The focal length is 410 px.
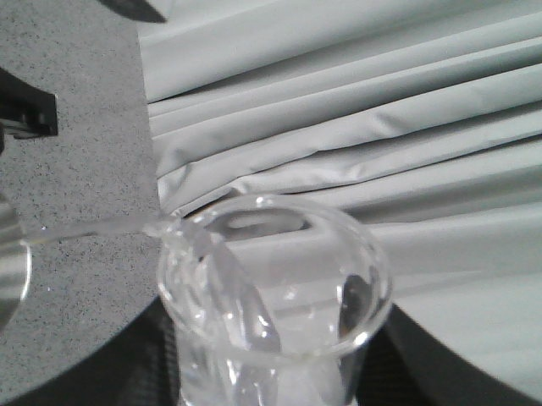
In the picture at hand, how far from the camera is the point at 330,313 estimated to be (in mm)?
117

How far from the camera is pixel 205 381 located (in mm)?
91

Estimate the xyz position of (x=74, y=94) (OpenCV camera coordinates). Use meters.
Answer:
(-0.233, -0.117, 0.488)

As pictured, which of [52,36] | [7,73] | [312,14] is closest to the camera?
[7,73]

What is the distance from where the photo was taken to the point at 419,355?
77 mm

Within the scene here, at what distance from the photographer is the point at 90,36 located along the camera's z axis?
536 millimetres

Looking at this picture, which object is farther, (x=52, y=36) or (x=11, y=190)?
(x=52, y=36)

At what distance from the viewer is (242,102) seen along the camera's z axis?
60.3cm

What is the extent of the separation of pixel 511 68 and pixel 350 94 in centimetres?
20.3

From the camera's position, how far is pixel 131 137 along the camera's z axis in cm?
59.0

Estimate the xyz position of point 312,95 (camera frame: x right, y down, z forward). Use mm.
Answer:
(53, -137, 572)

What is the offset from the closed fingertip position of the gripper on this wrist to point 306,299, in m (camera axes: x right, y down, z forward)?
(0.009, -0.001, 0.004)

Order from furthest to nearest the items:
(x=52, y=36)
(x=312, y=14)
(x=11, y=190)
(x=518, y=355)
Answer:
(x=312, y=14) → (x=518, y=355) → (x=52, y=36) → (x=11, y=190)

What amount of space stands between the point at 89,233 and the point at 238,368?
438mm

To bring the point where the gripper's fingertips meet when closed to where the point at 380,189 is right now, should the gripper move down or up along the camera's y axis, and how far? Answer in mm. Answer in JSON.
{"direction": "up", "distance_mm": 37}

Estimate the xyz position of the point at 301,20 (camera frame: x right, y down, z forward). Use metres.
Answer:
(0.038, -0.247, 0.594)

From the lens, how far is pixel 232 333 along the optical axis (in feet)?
0.37

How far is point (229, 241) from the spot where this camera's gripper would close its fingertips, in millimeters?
38

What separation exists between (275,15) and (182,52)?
0.15 meters

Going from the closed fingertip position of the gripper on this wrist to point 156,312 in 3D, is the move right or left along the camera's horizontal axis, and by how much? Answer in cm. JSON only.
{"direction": "left", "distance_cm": 2.7}

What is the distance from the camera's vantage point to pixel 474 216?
0.54 m

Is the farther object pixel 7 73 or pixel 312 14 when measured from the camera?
pixel 312 14

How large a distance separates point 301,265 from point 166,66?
583 mm

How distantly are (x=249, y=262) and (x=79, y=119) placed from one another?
43.3 cm

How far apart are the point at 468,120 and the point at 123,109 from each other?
468 mm

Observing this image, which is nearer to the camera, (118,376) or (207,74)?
(118,376)

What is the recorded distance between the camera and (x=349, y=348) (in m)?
0.11
